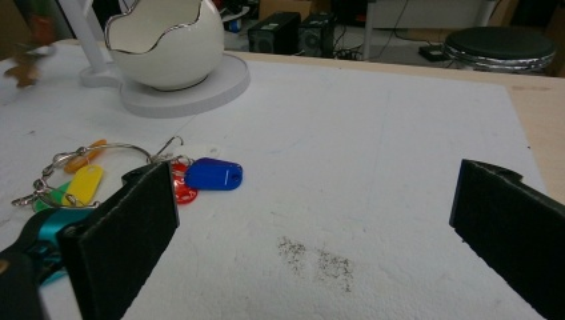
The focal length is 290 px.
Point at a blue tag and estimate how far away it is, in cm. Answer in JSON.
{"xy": [212, 175], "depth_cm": 23.3}
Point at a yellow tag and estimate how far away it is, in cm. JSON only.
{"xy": [87, 178], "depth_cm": 24.3}
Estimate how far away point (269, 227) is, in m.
0.204
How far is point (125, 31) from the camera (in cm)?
35.2
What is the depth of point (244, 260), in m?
0.185
